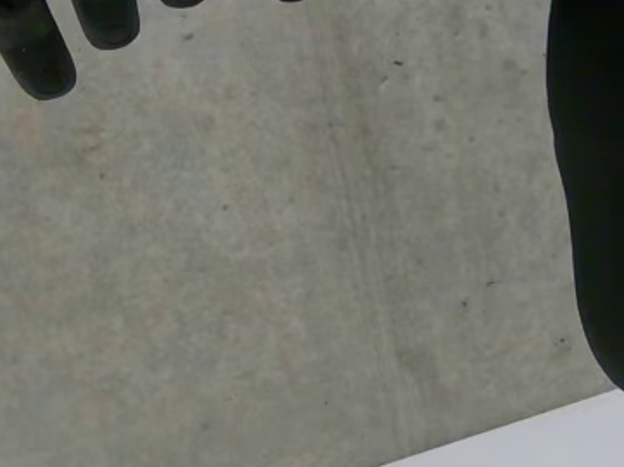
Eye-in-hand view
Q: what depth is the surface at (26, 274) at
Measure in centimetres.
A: 65.7 cm
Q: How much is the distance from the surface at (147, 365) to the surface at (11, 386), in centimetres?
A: 13.1 cm
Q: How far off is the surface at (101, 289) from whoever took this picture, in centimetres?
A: 67.3 cm
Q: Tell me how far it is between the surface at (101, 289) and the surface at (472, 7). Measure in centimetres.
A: 49.1 cm
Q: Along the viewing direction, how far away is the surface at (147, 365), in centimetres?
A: 68.8 cm
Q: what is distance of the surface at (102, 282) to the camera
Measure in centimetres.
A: 67.3 cm
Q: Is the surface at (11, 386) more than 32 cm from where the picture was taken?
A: yep
